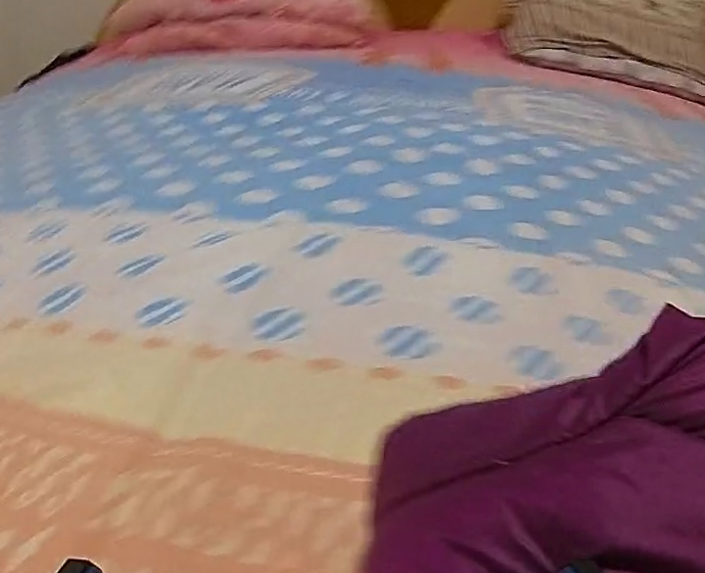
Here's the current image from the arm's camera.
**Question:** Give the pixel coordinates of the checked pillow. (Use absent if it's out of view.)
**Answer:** [616, 19]

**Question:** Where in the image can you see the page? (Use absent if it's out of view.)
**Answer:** absent

